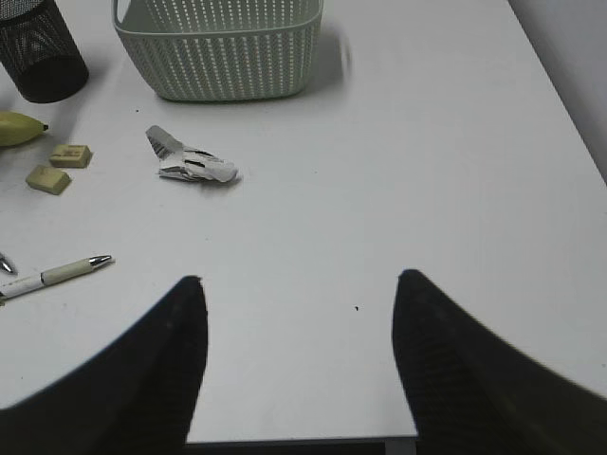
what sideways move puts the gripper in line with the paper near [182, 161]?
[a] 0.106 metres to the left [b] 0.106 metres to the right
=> a
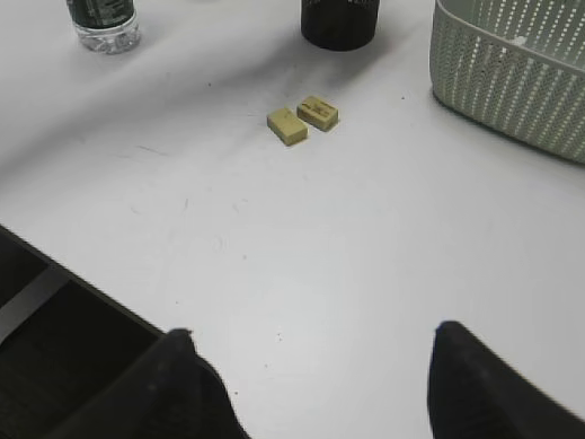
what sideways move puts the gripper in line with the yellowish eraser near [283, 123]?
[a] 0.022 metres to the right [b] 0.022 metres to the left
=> b
